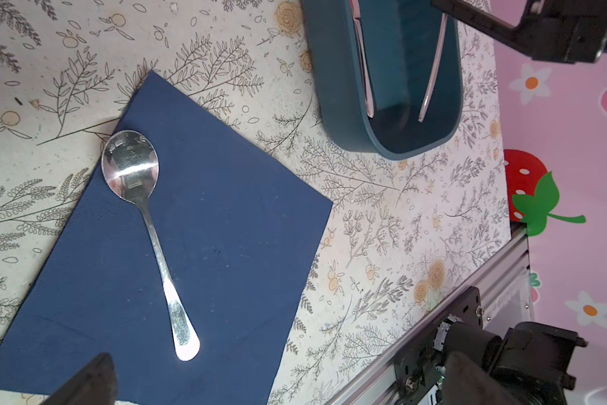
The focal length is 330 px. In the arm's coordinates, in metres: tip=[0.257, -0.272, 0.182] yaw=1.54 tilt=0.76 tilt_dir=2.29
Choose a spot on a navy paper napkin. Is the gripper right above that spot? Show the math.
Navy paper napkin: pixel (230, 240)
Where the gripper would land: (137, 263)
Error right in the picture ≈ 0.072 m
Error up in the picture ≈ 0.009 m
Picture right, in the arm's axes = (cos(yaw), sin(yaw)) = (cos(1.54), sin(1.54)) = (0.031, 1.000)
Picture up, in the arm's axes = (-sin(yaw), cos(yaw)) = (-1.000, 0.031)
Move = error right × picture right + error up × picture up = 0.072 × (0.031, 1.000) + 0.009 × (-1.000, 0.031) = (-0.007, 0.072) m
New position = tip + move = (0.257, -0.272) + (-0.007, 0.072) = (0.250, -0.200) m
Distance to move = √((-0.007)² + 0.072²) = 0.072 m
Lined up (within 0.02 m)? 0.072 ≥ 0.02, so no
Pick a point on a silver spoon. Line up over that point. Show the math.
Silver spoon: pixel (148, 224)
Where the gripper would land: (137, 263)
Error right in the picture ≈ 0.006 m
Error up in the picture ≈ 0.025 m
Picture right, in the arm's axes = (cos(yaw), sin(yaw)) = (cos(1.54), sin(1.54)) = (0.031, 1.000)
Picture up, in the arm's axes = (-sin(yaw), cos(yaw)) = (-1.000, 0.031)
Move = error right × picture right + error up × picture up = 0.006 × (0.031, 1.000) + 0.025 × (-1.000, 0.031) = (-0.025, 0.007) m
New position = tip + move = (0.257, -0.272) + (-0.025, 0.007) = (0.232, -0.265) m
Distance to move = √((-0.025)² + 0.007²) = 0.026 m
Already lined up (within 0.02 m)? 0.026 ≥ 0.02, so no
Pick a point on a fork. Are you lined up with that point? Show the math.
Fork: pixel (434, 75)
Where the gripper would land: (137, 263)
Error right in the picture ≈ 0.279 m
Error up in the picture ≈ 0.160 m
Picture right, in the arm's axes = (cos(yaw), sin(yaw)) = (cos(1.54), sin(1.54)) = (0.031, 1.000)
Picture up, in the arm's axes = (-sin(yaw), cos(yaw)) = (-1.000, 0.031)
Move = error right × picture right + error up × picture up = 0.279 × (0.031, 1.000) + 0.160 × (-1.000, 0.031) = (-0.151, 0.284) m
New position = tip + move = (0.257, -0.272) + (-0.151, 0.284) = (0.106, 0.012) m
Distance to move = √((-0.151)² + 0.284²) = 0.322 m
Lined up (within 0.02 m)? 0.322 ≥ 0.02, so no
